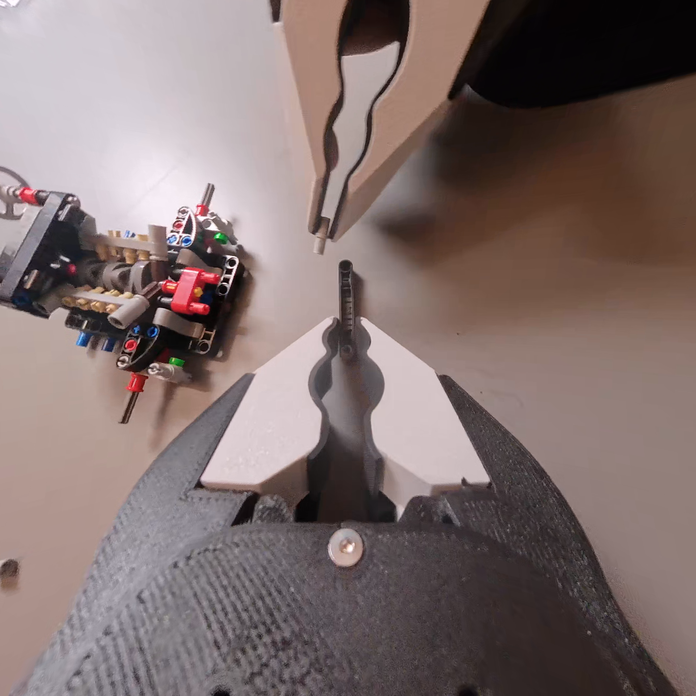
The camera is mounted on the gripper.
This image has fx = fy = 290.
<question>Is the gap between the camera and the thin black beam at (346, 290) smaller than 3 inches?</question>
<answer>no</answer>
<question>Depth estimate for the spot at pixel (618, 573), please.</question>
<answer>approximately 4.8 inches</answer>
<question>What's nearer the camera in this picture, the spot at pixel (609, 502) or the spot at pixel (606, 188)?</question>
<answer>the spot at pixel (609, 502)</answer>
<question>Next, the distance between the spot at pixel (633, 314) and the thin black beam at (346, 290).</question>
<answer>approximately 5.7 inches</answer>
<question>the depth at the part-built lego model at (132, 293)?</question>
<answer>approximately 5.4 inches</answer>
